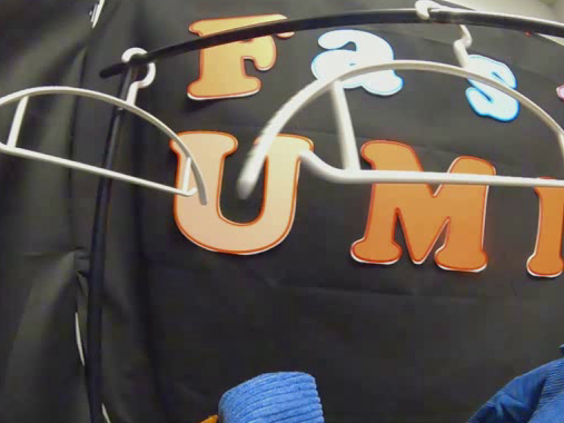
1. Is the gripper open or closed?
It isn't possible to tell, because the gripper's jaws can't be clearly made out.
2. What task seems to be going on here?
Probably hanging clothes on a rack
3. what is distance of the thin black pole seen at 97,287 to the camera
Measure in centimetres.
33.3
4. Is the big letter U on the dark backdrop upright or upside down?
The letter U is upright.
